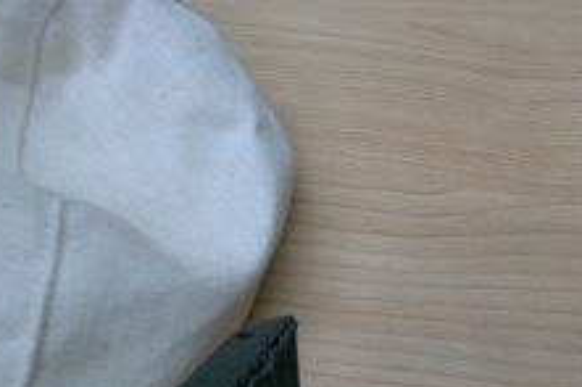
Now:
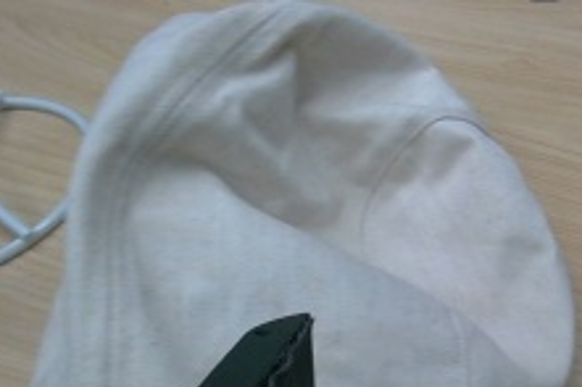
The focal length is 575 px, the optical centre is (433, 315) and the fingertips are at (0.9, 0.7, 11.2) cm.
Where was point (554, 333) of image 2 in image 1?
[250, 222]
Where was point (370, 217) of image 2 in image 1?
[34, 123]
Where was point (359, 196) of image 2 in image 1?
[16, 97]
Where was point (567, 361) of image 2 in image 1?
[262, 254]
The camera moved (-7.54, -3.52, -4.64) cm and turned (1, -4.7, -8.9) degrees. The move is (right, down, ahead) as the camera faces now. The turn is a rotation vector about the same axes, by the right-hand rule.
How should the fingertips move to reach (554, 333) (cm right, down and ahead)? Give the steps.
In image 1: (250, 222)
Lens distortion: small
With the camera's turn undone = (250, 222) rotated by (-1, 4.7, 8.9) degrees = (316, 211)
Shift in x = 316 - 554 = -238 px
Pixels from centre = 316 - 433 = -117 px
Depth = (focal length · move right - pixels from centre · move ahead) / shift = (575 · (-7.54) - (-117) · (-4.64)) / (-238) = (-4335.5 - 542.88) / (-238) = -4878.38 / (-238) = 20.5 cm
Right of the camera = (x - centre x) · depth / focal length = (554 - 433) · 20.5 / 575 = 4.3 cm
Down from the camera = (y - centre y) · depth / focal length = (333 - 315) · 20.5 / 575 = 0.6 cm
Offset = (right, down, depth) - fingertips = (4.3, 0.6, 20.5) - (0.9, 0.7, 11.2) = (3.4, -0.1, 9.3) cm
Between the fingers? no
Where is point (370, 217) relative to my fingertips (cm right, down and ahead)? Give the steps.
In image 1: (34, 123)
Lens distortion: small
With the camera's turn undone = (34, 123) rotated by (-1, 4.7, 8.9) degrees = (133, 91)
Shift in x = 133 - 370 = -237 px
Pixels from centre = 133 - 433 = -300 px
Depth = (focal length · move right - pixels from centre · move ahead) / shift = (575 · (-7.54) - (-300) · (-4.64)) / (-237) = (-4335.5 - 1392) / (-237) = -5727.5 / (-237) = 24.2 cm
Right of the camera = (x - centre x) · depth / focal length = (370 - 433) · 24.2 / 575 = -2.7 cm
Down from the camera = (y - centre y) · depth / focal length = (217 - 315) · 24.2 / 575 = -4.1 cm
Offset = (right, down, depth) - fingertips = (-2.7, -4.1, 24.2) - (0.9, 0.7, 11.2) = (-3.6, -4.8, 13.0) cm
Between the fingers? no
